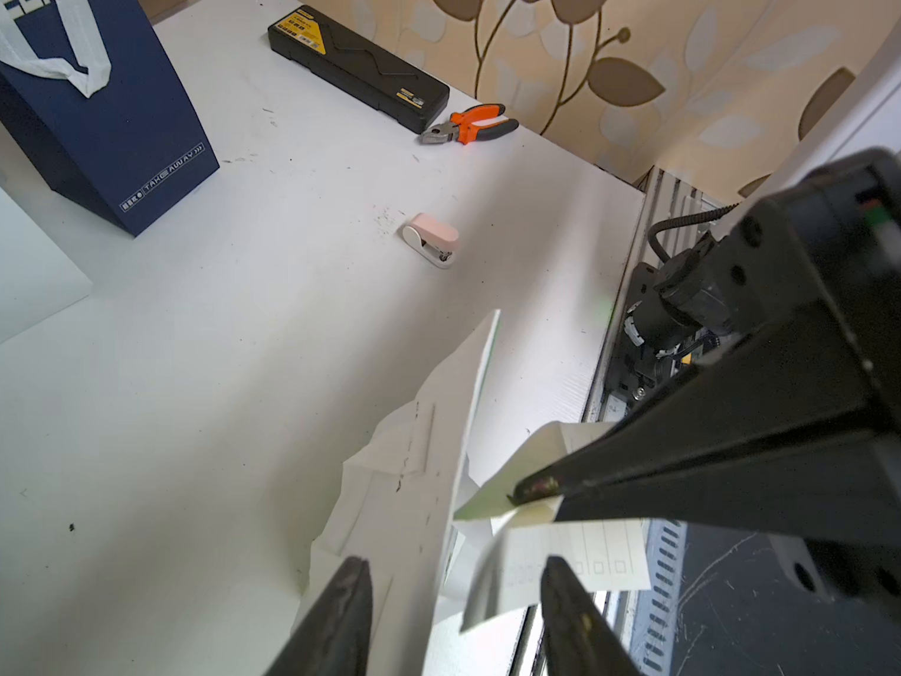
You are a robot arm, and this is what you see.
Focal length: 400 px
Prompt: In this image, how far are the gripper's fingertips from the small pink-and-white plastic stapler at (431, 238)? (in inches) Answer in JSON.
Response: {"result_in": 15.3}

